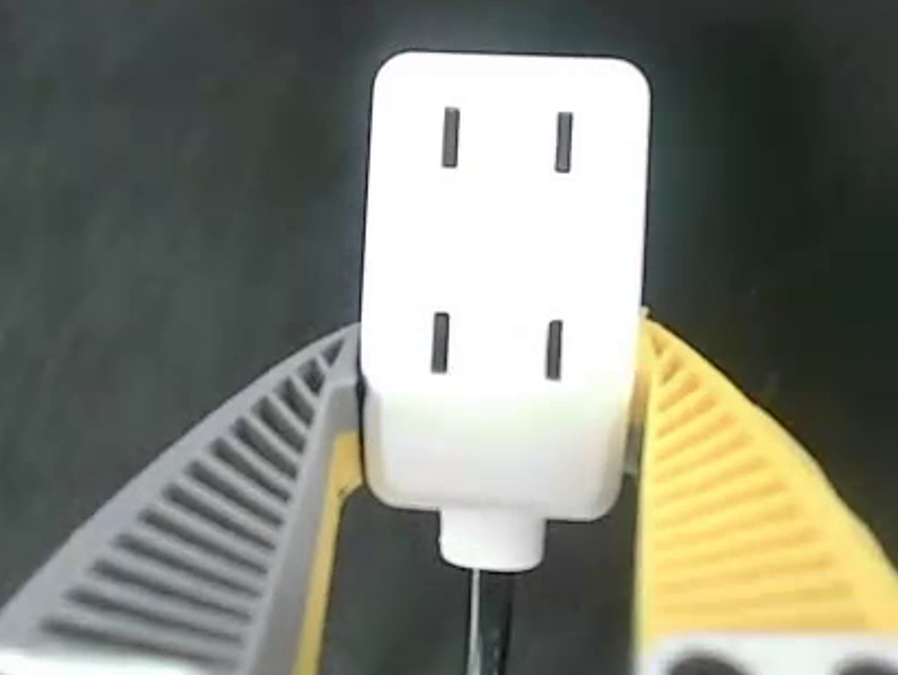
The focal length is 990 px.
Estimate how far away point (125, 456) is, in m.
0.153
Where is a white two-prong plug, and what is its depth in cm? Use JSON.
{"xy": [507, 161], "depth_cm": 11.1}
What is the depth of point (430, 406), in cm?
11.1
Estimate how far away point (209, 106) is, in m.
0.144
